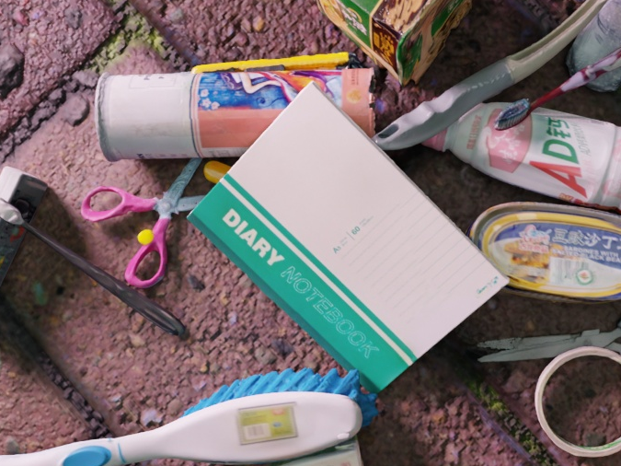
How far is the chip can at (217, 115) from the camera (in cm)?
67.1
